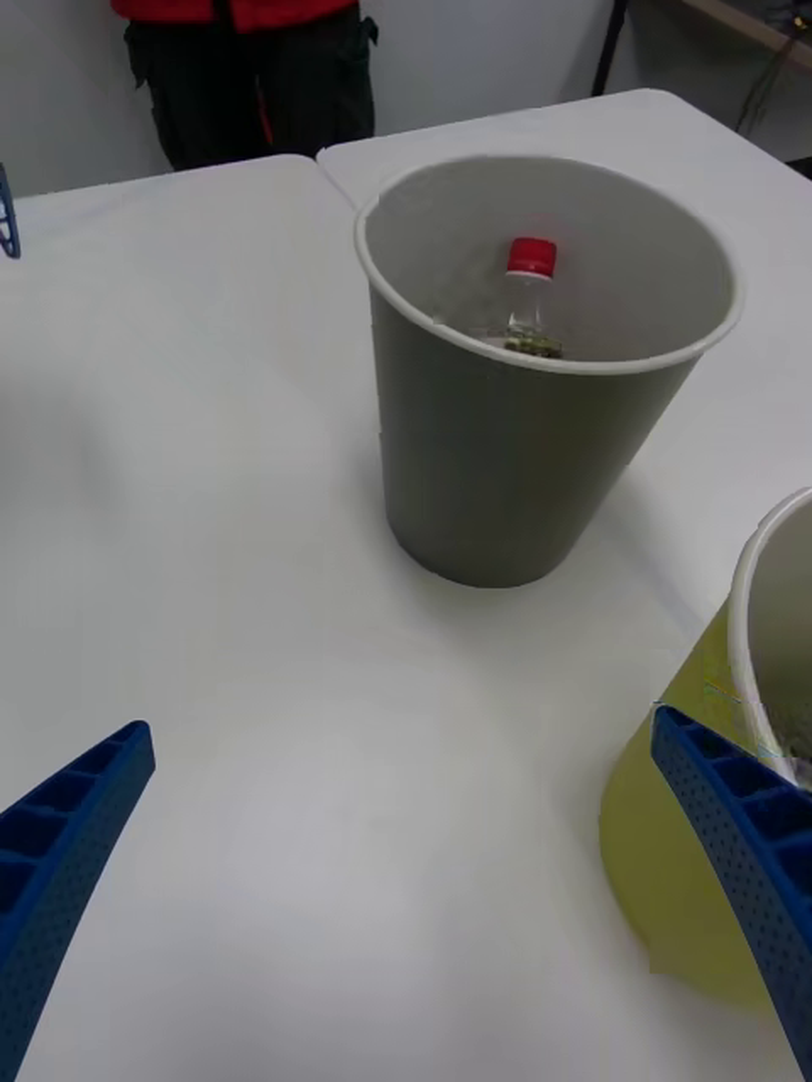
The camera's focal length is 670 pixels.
> From this photo, how wide is the gray bin, in inches? Reply in plain English.
My estimate is 7.5 in.
> How far away from the viewer does the plastic bottle sit, in inches? Reply in plain English.
17.4 in.
